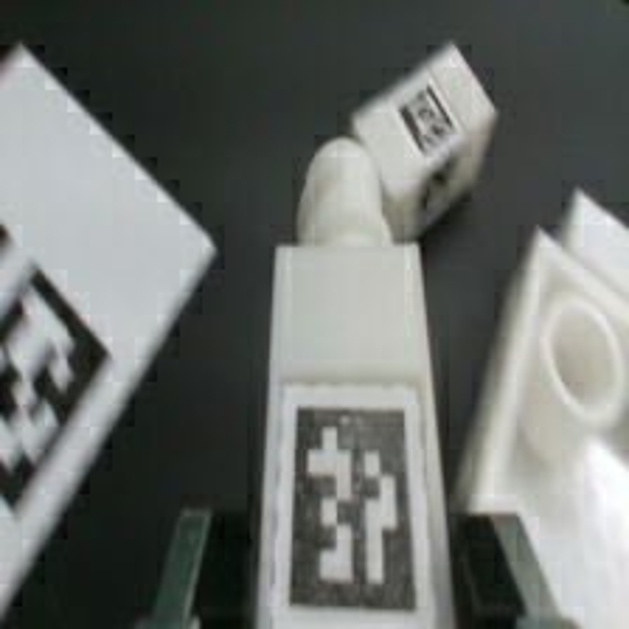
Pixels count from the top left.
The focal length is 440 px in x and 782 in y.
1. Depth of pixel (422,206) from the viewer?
Approx. 0.203 m.
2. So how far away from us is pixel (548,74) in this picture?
Approx. 0.253 m.
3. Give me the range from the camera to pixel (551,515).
Approx. 0.178 m.
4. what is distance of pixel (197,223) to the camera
Approx. 0.202 m.
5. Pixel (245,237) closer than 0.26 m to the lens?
Yes.
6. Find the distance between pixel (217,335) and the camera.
Approx. 0.188 m.
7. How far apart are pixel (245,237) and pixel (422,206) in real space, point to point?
Approx. 0.081 m.
